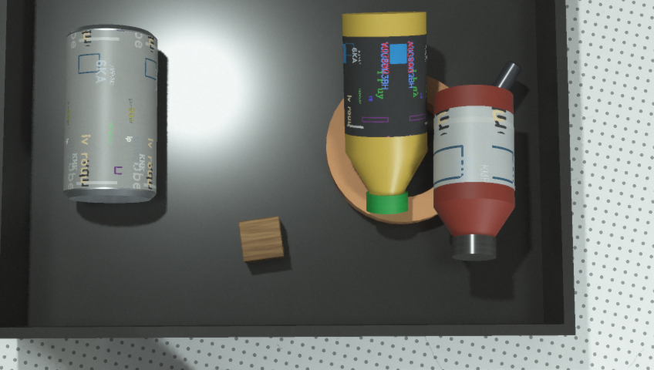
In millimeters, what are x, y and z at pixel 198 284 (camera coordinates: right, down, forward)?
(-96, 74, 839)

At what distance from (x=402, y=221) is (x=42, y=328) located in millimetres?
265

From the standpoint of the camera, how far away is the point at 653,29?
2.834ft

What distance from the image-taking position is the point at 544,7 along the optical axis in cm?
82.9

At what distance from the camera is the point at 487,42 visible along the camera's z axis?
86.0 cm

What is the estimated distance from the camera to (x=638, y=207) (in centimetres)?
84.9

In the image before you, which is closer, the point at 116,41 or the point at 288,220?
the point at 116,41

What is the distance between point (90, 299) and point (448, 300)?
0.875 feet

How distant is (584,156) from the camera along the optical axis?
2.798 feet

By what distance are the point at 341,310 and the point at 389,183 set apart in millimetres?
112

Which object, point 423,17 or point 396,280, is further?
point 396,280

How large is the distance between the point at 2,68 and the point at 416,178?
0.310m

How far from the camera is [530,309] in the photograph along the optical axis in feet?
2.746

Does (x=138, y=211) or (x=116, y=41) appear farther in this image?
(x=138, y=211)

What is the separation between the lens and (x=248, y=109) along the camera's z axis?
853 millimetres

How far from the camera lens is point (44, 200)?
2.774 ft

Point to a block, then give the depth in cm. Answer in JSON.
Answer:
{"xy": [261, 240], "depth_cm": 81.3}

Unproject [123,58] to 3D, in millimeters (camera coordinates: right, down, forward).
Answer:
(-144, -90, 794)

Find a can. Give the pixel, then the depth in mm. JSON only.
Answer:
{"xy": [110, 114], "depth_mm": 787}
